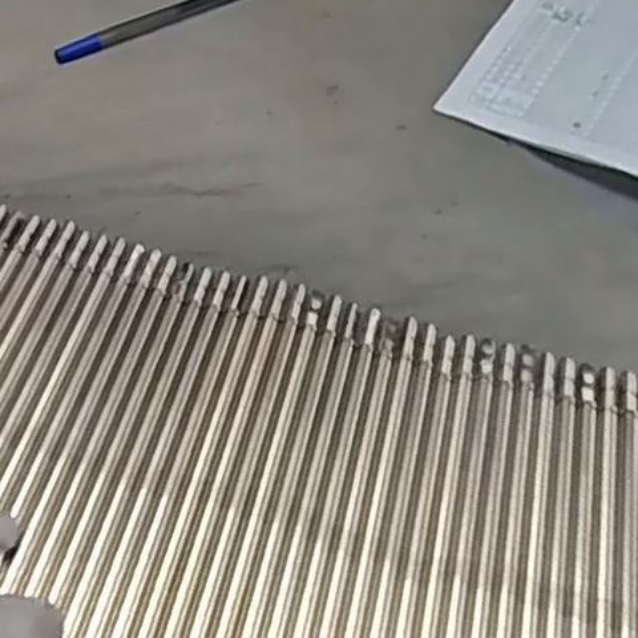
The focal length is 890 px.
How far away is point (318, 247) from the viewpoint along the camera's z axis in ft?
1.276

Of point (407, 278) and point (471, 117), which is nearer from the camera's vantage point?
point (407, 278)

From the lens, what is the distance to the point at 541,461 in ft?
1.117

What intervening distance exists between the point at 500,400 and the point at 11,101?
0.894ft

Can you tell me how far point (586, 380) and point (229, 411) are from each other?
0.142 meters

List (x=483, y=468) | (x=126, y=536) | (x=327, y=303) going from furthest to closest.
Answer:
1. (x=327, y=303)
2. (x=483, y=468)
3. (x=126, y=536)

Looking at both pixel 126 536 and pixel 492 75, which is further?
pixel 492 75

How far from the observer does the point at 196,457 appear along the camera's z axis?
326 millimetres

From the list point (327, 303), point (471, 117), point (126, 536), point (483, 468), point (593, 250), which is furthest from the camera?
point (471, 117)

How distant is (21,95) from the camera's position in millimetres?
429

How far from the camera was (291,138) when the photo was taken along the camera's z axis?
0.429 m

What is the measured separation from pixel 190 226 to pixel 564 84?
0.683 feet

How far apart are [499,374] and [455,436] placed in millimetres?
35

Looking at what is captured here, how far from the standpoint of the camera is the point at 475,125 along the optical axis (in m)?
0.447

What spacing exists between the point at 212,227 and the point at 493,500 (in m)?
0.164

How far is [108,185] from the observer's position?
396 millimetres

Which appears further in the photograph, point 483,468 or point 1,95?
point 1,95

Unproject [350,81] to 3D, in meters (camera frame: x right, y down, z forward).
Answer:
(0.016, -0.124, 0.456)

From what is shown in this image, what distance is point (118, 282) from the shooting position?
363 mm

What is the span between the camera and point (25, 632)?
10.53 inches

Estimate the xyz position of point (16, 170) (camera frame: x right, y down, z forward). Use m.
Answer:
(-0.140, -0.069, 0.399)

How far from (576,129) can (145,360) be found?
0.786 feet

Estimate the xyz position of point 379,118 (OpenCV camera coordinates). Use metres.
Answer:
(0.030, -0.101, 0.445)
